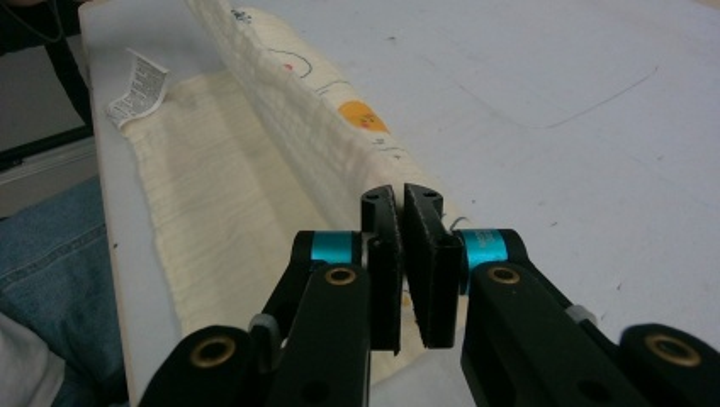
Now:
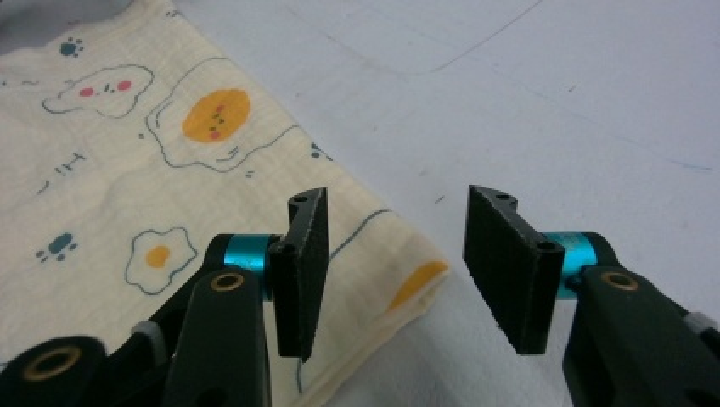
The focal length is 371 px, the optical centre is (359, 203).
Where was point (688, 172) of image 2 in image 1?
out of view
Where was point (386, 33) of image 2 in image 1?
[508, 90]
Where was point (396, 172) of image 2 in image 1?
[520, 199]
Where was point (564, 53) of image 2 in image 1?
[656, 129]
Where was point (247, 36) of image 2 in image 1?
[393, 76]
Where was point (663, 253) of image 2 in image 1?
out of view
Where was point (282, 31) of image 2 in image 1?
[423, 76]
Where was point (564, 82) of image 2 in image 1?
[655, 152]
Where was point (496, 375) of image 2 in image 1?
hidden
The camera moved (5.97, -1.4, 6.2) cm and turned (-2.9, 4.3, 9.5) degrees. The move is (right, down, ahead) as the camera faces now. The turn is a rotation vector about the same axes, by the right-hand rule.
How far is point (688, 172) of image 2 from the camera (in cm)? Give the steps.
Same point in image 1: out of view, so can't triangulate
Estimated depth: about 14.2 cm
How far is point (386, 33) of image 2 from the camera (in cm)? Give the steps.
Same point in image 1: (508, 90)
Lens distortion: small
Without the rotation = (508, 90) rotated by (2.9, -4.3, -9.5) degrees = (457, 52)
Shift in x = 457 - 386 = 71 px
Pixels from centre = 457 - 359 = 98 px
Depth = (focal length * move right - pixels from centre * move ahead) / shift = (371 * 5.97 - 98 * 6.2) / 71 = (2214.87 - 607.6) / 71 = 1607.27 / 71 = 22.6 cm
